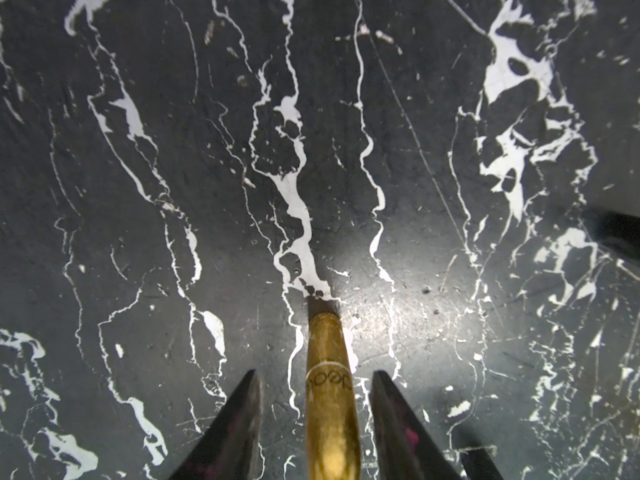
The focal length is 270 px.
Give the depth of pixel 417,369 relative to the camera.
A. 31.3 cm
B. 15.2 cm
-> B
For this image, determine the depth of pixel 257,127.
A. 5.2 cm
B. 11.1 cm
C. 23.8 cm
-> B
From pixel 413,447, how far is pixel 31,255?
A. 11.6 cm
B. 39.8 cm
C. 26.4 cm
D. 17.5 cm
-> D
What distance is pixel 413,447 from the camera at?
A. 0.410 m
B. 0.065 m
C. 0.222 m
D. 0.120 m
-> B
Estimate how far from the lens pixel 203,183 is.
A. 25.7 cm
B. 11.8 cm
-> B
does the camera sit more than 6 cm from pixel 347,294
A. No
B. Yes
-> B
